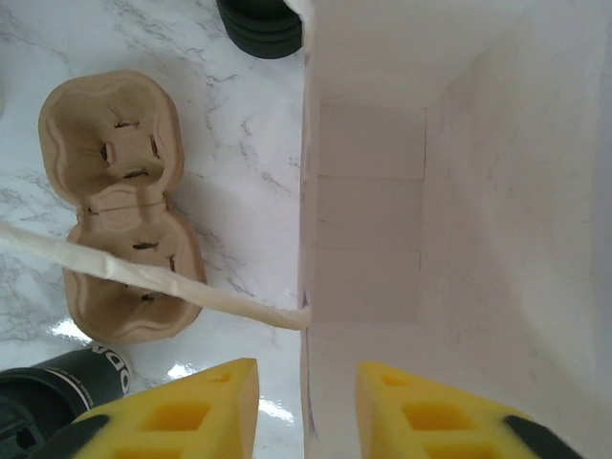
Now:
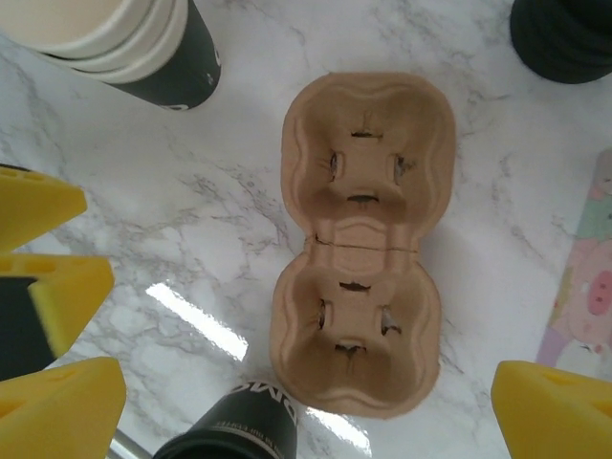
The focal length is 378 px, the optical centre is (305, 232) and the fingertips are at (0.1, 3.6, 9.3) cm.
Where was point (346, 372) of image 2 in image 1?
[142, 311]
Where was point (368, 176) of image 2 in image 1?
[134, 156]
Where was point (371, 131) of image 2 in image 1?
[127, 121]
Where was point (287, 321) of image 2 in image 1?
[76, 281]
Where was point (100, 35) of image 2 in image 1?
out of view
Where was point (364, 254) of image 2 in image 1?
[123, 213]
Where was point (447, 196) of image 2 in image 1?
[175, 157]
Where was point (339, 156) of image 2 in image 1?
[108, 145]
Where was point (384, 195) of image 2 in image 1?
[150, 168]
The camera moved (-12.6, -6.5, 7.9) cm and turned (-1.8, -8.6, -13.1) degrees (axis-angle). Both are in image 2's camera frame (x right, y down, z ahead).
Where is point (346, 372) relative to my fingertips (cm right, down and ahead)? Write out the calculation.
Match in image 1: (142, 311)
Lens distortion: small
With the camera's turn undone = (142, 311) rotated by (1.8, 8.6, 13.1) degrees = (194, 264)
Shift in x = 194 - 346 = -152 px
Pixels from centre = 194 - 305 = -111 px
Depth = (focal length * move right - pixels from centre * move ahead) / shift = (378 * (-12.6) - (-111) * 7.9) / (-152) = (-4762.8 - (-876.9)) / (-152) = -3885.9 / (-152) = 25.6 cm
Right of the camera = (x - centre x) * depth / focal length = (346 - 305) * 25.6 / 378 = 2.8 cm
Down from the camera = (y - centre y) * depth / focal length = (372 - 232) * 25.6 / 378 = 9.5 cm
From the fingertips = (right, down, depth) - fingertips = (2.8, 9.5, 25.6) - (0.1, 3.6, 9.3) = (2.7, 5.9, 16.3) cm
Between the fingers? no
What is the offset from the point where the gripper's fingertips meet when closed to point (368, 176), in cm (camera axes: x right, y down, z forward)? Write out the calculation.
Match in image 1: (134, 156)
Lens distortion: small
With the camera's turn undone = (134, 156) rotated by (1.8, 8.6, 13.1) degrees = (219, 119)
Shift in x = 219 - 368 = -149 px
Pixels from centre = 219 - 305 = -86 px
Depth = (focal length * move right - pixels from centre * move ahead) / shift = (378 * (-12.6) - (-86) * 7.9) / (-149) = (-4762.8 - (-679.4)) / (-149) = -4083.4 / (-149) = 27.4 cm
Right of the camera = (x - centre x) * depth / focal length = (368 - 305) * 27.4 / 378 = 4.6 cm
Down from the camera = (y - centre y) * depth / focal length = (176 - 232) * 27.4 / 378 = -4.1 cm
From the fingertips = (right, down, depth) - fingertips = (4.6, -4.1, 27.4) - (0.1, 3.6, 9.3) = (4.5, -7.7, 18.1) cm
Between the fingers? no
